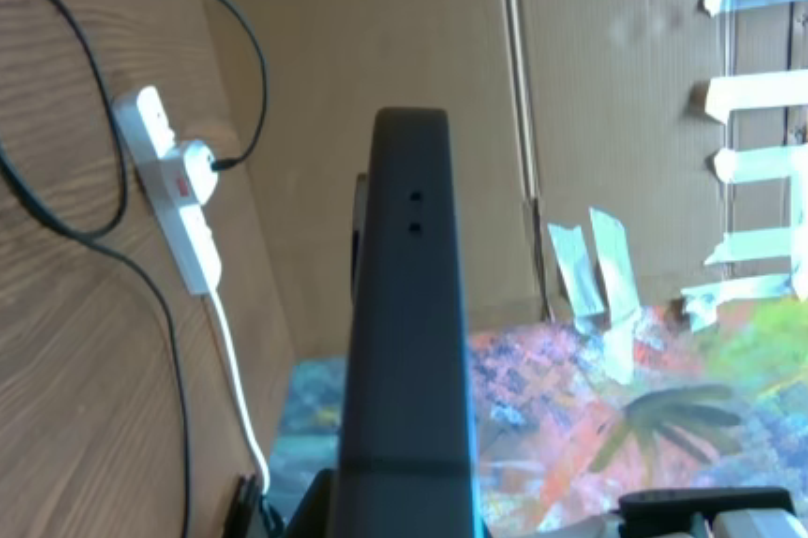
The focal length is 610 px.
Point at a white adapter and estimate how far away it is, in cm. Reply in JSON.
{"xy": [179, 177], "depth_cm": 54.2}
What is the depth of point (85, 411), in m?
0.40
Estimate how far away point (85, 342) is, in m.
0.42
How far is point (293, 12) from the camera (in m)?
0.87
